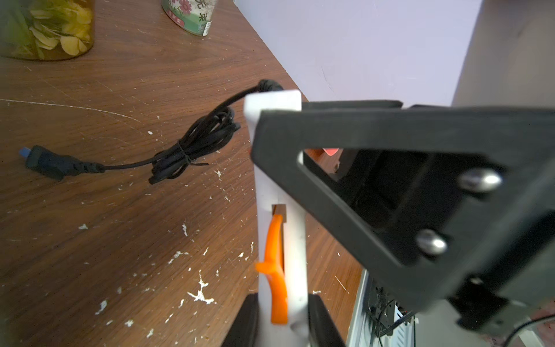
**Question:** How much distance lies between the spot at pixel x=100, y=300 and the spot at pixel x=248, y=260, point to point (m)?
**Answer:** About 0.136 meters, straight-line.

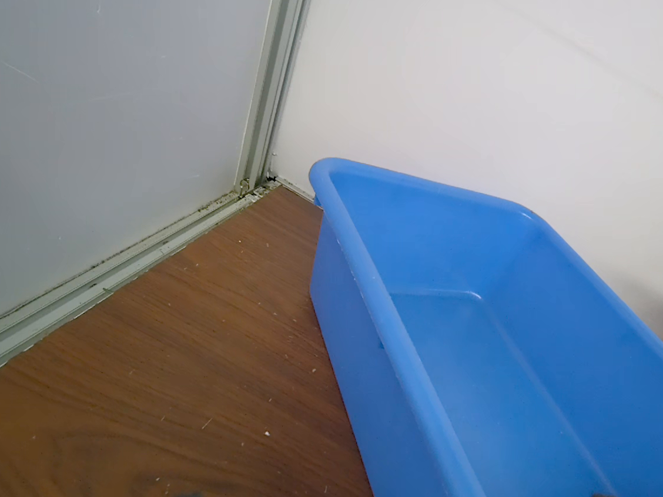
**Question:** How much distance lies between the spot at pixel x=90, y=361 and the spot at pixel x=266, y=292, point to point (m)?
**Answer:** About 0.152 meters, straight-line.

